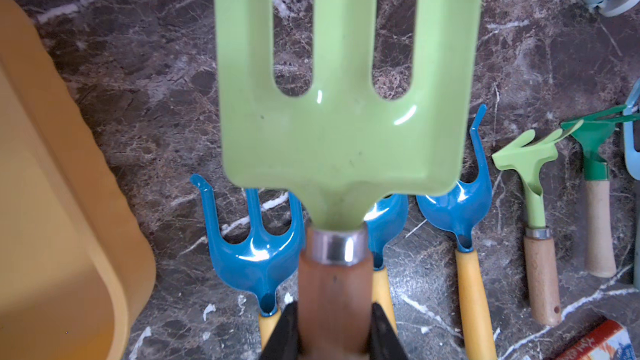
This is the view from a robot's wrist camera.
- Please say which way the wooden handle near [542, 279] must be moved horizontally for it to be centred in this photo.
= left
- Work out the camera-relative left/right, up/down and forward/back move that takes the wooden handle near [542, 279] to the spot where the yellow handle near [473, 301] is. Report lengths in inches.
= left by 2.9 / down by 0.5 / back by 0.6
